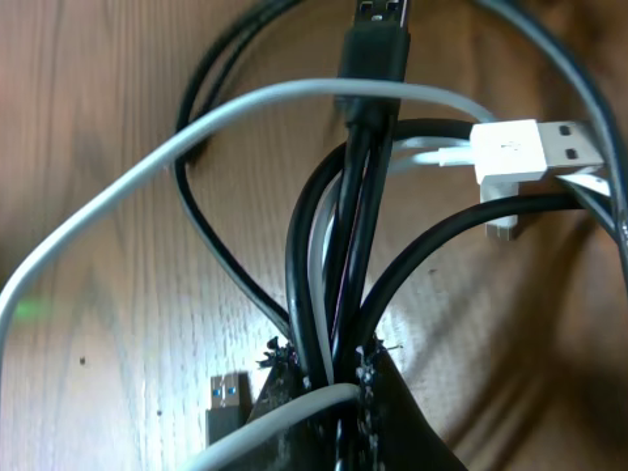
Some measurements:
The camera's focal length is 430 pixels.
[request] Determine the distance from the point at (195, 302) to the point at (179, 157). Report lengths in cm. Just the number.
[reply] 7.4
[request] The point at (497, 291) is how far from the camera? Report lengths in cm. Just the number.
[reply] 12.6
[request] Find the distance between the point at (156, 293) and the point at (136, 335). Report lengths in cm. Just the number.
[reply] 2.4
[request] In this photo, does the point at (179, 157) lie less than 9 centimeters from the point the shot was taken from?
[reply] No
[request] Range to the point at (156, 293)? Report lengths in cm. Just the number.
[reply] 20.7
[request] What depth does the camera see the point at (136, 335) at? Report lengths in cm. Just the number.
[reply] 21.0
